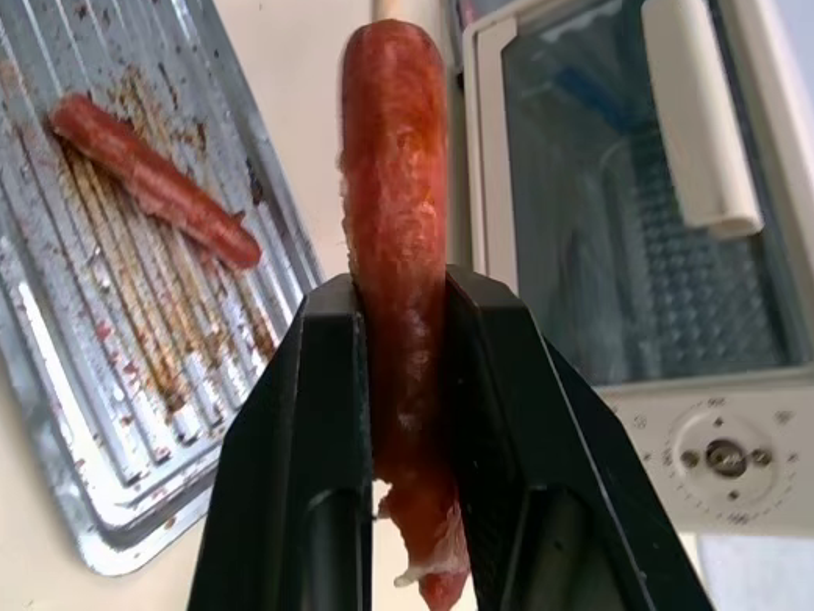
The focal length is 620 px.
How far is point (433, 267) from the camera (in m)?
0.085
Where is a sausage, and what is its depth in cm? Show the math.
Location: (396, 174)
Edge pixels: (387, 20), (415, 580)
Apparent size = sqrt((415 - 387)**2 + (580 - 20)**2) = 561 px
True size ~ 8.2 cm
Depth = focal length * true size / apparent size = 620 * 8.2 / 561 = 9.1 cm
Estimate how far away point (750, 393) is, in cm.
25.3
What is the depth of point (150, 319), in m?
0.225
